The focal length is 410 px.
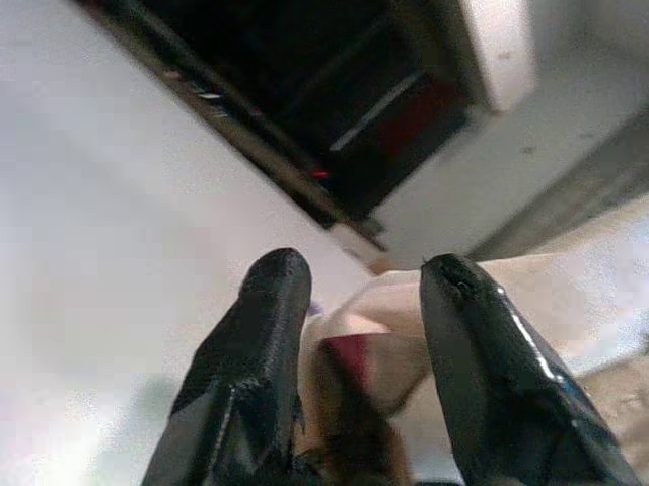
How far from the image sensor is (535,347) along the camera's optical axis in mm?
65

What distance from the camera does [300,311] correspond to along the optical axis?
83 mm

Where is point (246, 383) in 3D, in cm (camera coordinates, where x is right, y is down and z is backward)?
(-1.2, 2.0, -5.9)

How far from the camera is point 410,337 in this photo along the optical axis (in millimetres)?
113

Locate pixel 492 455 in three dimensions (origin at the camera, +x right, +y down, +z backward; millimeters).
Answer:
(26, 33, -66)

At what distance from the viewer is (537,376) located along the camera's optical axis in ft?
0.201

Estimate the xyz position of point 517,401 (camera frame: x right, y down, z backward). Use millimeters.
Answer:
(28, 23, -61)

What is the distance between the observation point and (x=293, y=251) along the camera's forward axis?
100 mm

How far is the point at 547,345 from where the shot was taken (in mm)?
67

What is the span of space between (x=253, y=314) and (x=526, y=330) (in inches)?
1.81

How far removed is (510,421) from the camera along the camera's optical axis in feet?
0.204

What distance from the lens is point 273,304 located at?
0.242ft

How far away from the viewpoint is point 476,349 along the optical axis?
0.222ft

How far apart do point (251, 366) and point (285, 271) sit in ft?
0.096

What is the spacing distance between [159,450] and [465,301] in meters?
0.055
